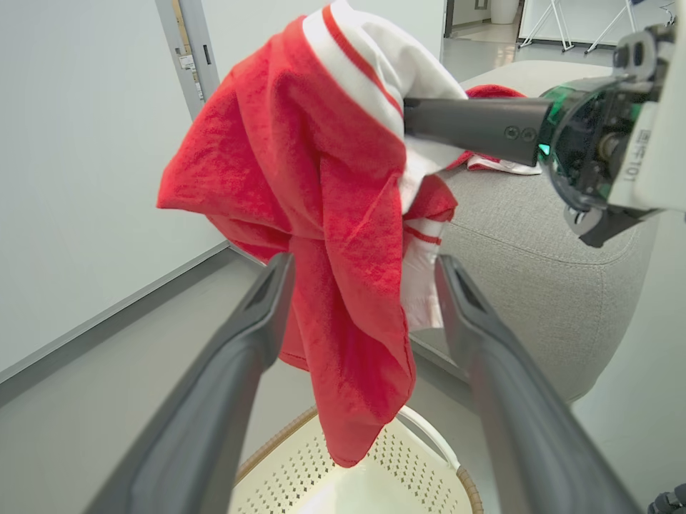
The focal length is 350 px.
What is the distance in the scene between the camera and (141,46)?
0.63 metres

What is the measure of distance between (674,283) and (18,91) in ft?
4.47

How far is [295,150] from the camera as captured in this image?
0.493 ft

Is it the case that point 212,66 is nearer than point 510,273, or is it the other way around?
point 510,273

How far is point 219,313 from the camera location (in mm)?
830

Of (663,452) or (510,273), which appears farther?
(663,452)

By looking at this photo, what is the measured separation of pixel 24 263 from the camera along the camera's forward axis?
60.5 centimetres

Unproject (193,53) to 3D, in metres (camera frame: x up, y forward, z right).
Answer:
(0.404, 0.702, -0.296)

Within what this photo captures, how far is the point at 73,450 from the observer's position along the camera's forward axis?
1.905 ft

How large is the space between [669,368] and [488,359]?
2.664 ft

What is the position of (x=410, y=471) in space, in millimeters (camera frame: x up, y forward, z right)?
(-308, 476, 97)

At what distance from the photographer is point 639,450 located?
50.9 centimetres

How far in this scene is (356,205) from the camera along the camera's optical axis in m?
0.16

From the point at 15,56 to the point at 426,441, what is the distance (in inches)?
32.72

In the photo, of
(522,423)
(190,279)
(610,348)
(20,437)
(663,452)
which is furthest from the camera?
(190,279)

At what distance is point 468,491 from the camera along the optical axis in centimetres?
36.6

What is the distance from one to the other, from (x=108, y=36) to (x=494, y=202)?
0.68 m

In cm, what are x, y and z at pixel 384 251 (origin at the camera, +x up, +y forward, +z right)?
(0.2, 15.5, 1.8)

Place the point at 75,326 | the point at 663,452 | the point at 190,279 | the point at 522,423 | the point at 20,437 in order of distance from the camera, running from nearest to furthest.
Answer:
1. the point at 522,423
2. the point at 663,452
3. the point at 20,437
4. the point at 75,326
5. the point at 190,279

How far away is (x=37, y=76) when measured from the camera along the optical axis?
539mm

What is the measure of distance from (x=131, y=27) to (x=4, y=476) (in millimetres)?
800

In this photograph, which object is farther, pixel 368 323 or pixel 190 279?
pixel 190 279

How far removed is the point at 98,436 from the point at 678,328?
1.17 m
